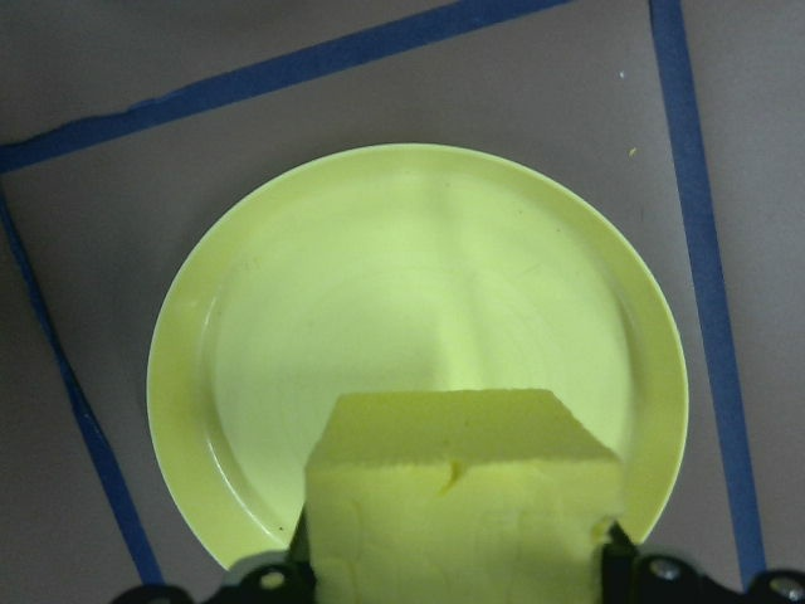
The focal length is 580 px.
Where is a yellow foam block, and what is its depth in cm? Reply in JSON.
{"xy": [466, 490], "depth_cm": 12.0}
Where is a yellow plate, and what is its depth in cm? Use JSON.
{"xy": [415, 303], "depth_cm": 22.3}
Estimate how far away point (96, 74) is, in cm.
21.1
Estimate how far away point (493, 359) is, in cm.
22.6
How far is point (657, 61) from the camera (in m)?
0.20
